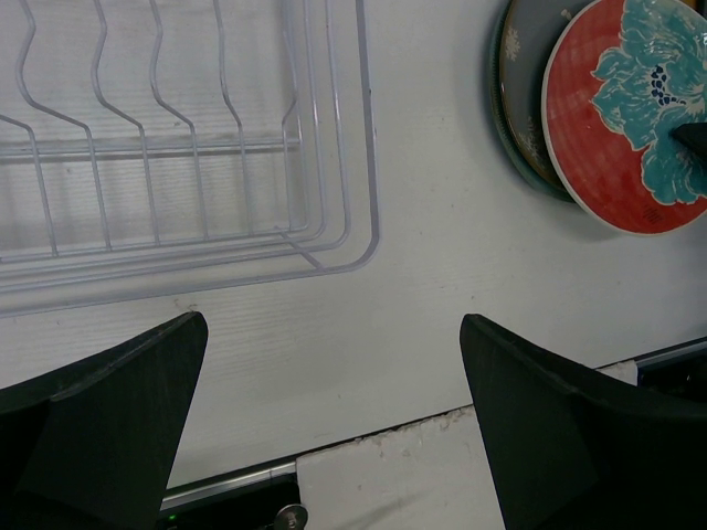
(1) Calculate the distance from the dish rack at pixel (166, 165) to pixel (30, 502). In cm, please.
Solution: roughly 26.1 cm
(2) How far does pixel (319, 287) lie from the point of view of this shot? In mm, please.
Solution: roughly 347 mm
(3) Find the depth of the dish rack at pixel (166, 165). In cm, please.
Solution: roughly 29.4 cm
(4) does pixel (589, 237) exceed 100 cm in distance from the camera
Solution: no
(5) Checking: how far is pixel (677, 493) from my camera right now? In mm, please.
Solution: roughly 56 mm
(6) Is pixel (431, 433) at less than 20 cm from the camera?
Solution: no
